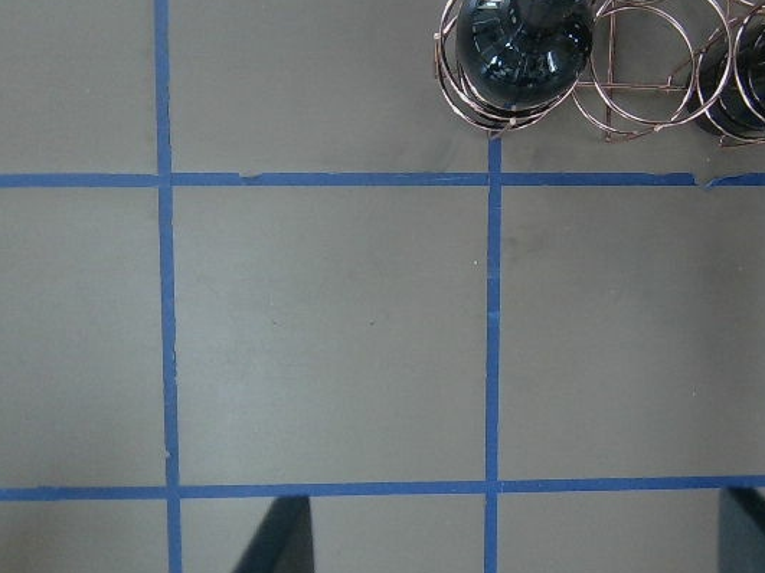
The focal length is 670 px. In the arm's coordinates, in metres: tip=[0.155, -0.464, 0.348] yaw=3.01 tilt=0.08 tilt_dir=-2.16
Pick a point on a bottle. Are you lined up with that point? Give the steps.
Bottle: at (523, 29)
Going straight down, the gripper lands at: (463, 325)
Error right in the image ≈ 0.024 m
Error up in the image ≈ 0.161 m
Image right, in the arm's axes = (cos(yaw), sin(yaw)) = (cos(3.01), sin(3.01)) = (-0.991, 0.131)
Image up, in the arm's axes = (-sin(yaw), cos(yaw)) = (-0.131, -0.991)
Move = error right * image right + error up * image up = 0.024 * (-0.991, 0.131) + 0.161 * (-0.131, -0.991) = (-0.045, -0.156) m
Target = tip + move = (0.155, -0.464) + (-0.045, -0.156) = (0.110, -0.620) m
Distance to move = sqrt((-0.045)^2 + (-0.156)^2) = 0.162 m
Lined up (within 0.02 m)? 0.162 >= 0.02, so no
